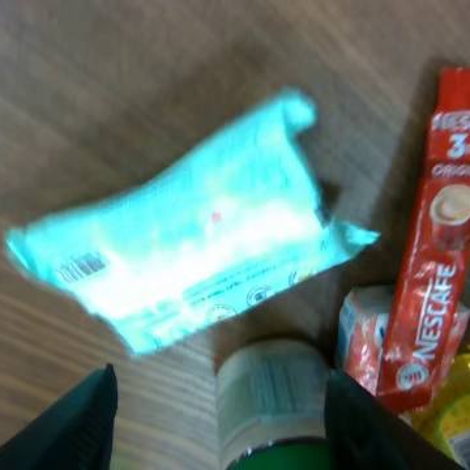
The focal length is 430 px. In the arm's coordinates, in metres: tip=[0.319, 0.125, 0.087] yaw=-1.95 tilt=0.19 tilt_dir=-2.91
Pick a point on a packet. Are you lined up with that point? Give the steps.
Packet: at (466, 123)
Going straight down, the gripper lands at: (202, 245)
Offset right in the image ≈ 0.100 m
Offset up in the image ≈ 0.029 m
Image right, in the arm's axes = (cos(yaw), sin(yaw)) = (cos(-1.95), sin(-1.95)) = (-0.370, -0.929)
Image up, in the arm's axes = (-sin(yaw), cos(yaw)) = (0.929, -0.370)
Move = offset right × image right + offset up × image up = 0.100 × (-0.370, -0.929) + 0.029 × (0.929, -0.370) = (-0.010, -0.104) m
Target = tip + move = (0.319, 0.125) + (-0.010, -0.104) = (0.309, 0.021) m
Distance to move = √((-0.010)² + (-0.104)²) = 0.104 m
Lined up (within 0.02 m)? 0.104 ≥ 0.02, so no
